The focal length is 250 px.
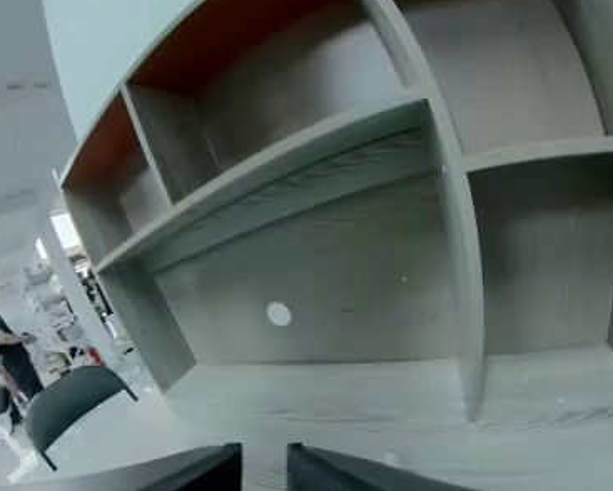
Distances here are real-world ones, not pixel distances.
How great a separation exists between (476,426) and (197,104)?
0.613 meters

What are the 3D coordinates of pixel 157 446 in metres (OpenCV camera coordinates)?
(-0.248, 0.330, 0.285)

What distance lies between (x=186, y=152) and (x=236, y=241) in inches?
6.72

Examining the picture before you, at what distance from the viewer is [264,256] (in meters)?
0.437

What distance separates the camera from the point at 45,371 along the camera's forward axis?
212.8 cm

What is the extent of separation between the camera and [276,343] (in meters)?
0.474

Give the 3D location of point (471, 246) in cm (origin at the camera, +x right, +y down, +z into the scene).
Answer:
(14.2, -0.6, 20.8)

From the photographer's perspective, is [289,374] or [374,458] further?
[289,374]

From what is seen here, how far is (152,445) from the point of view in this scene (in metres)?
0.291

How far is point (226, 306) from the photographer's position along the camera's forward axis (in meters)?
0.498

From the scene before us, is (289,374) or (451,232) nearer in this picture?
(451,232)

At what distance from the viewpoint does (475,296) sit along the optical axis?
0.701 ft

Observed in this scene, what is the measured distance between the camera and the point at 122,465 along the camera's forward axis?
0.801 feet

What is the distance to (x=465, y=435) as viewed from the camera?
211 millimetres

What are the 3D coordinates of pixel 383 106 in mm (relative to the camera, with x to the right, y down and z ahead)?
(65, -117, 211)

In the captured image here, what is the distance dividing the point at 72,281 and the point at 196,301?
3.696 metres

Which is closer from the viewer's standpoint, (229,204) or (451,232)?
(451,232)

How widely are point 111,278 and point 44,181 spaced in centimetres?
345.0

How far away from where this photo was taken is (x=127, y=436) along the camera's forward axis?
32.0cm

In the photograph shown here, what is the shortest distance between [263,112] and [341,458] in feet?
1.393

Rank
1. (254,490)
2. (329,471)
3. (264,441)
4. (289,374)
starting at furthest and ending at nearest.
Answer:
(289,374), (264,441), (254,490), (329,471)

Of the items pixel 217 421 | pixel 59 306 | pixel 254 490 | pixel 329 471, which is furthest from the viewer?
pixel 59 306

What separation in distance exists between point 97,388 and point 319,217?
1.056m
